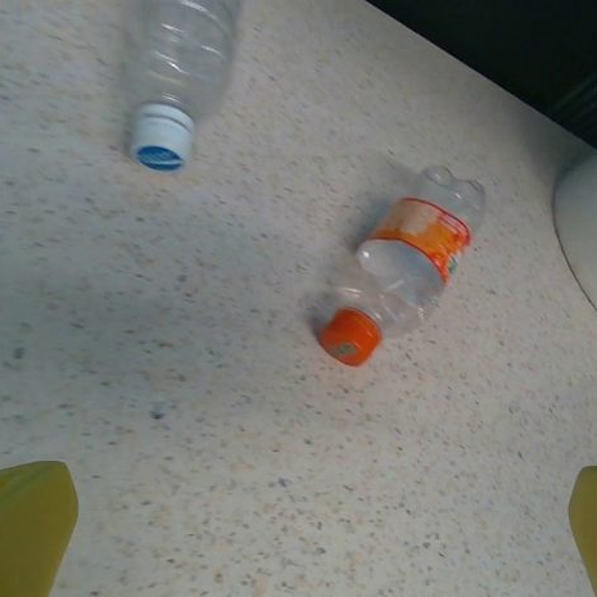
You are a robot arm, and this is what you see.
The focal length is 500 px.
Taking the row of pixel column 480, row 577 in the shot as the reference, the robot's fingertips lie above it.
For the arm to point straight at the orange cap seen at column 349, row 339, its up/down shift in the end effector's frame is 6.6 cm down.
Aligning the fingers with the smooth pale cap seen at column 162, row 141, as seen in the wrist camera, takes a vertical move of 3.3 cm up.
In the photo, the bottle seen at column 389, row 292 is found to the right of the gripper.
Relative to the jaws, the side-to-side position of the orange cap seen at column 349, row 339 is 1.5 cm to the right.
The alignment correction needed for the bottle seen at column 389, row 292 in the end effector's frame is 3.8 cm to the right and 4.8 cm down.
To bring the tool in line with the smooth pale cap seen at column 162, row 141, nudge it left.
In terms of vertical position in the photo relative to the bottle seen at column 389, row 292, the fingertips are further down.
